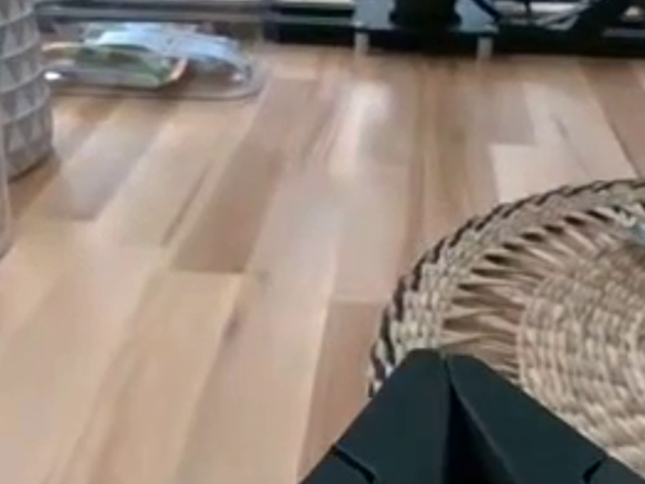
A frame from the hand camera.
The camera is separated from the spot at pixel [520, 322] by 355 millimetres.
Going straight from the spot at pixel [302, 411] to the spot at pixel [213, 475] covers 45 millimetres.
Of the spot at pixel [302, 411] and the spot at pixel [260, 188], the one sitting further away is the spot at pixel [260, 188].
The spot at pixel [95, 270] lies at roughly 406 millimetres from the camera.
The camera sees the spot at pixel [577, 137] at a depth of 549 millimetres.
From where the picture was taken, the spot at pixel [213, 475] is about 288 millimetres away.
